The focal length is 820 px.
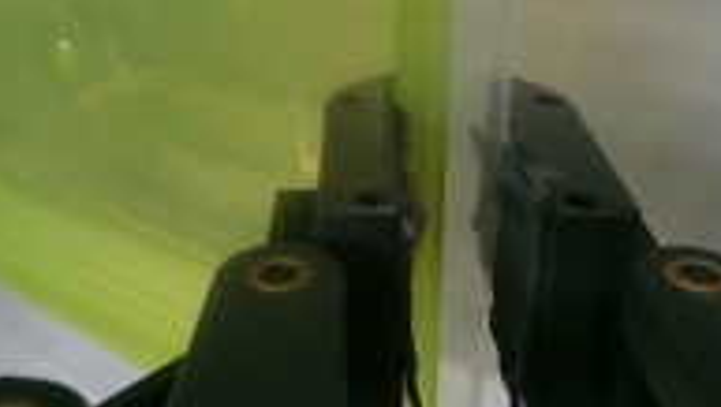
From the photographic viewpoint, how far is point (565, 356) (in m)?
0.08

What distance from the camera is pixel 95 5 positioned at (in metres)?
0.17

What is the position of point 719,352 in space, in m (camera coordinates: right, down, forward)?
(0.027, 0.011, 0.063)

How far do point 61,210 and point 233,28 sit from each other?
0.07 m

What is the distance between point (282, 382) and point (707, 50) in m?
0.15

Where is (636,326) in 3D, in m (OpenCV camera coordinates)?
(0.024, 0.010, 0.071)

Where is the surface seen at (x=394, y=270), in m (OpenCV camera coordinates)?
(0.003, 0.006, 0.077)

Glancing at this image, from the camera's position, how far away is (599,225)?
75 mm

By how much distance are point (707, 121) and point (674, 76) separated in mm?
13

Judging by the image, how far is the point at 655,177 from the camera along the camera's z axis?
0.568ft

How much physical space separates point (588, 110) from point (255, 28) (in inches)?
3.18

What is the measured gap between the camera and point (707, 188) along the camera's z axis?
0.17 meters

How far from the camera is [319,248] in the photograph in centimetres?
7.6

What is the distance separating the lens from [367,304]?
0.08 m

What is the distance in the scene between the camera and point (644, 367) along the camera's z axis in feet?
0.23

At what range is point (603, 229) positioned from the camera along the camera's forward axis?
0.07 m
